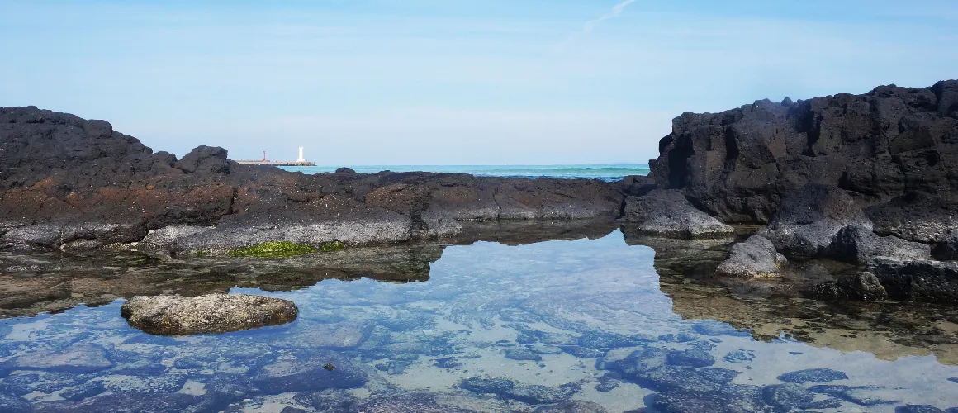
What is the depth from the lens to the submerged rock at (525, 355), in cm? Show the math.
Edge pixels: (505, 354), (540, 355)
Physical span parallel to the image plane ≈ 35.3 cm
Span in pixels = √((540 - 505)² + (355 - 354)²) = 35 px
Focal length ≈ 680 px
Depth = focal length × physical span / span in pixels = 680 × 35.3 / 35 = 685.8 cm
